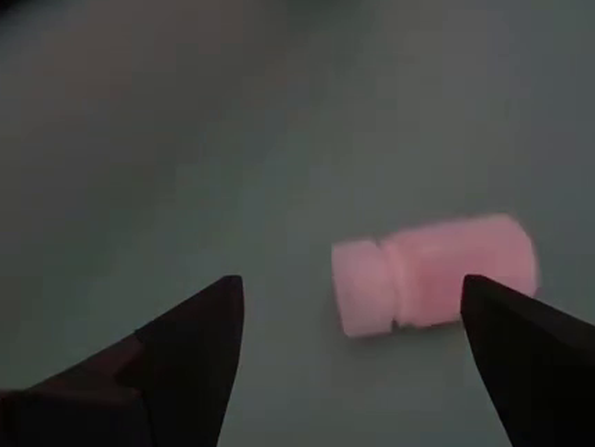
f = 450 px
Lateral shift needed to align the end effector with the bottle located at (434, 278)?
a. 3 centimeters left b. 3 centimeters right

b

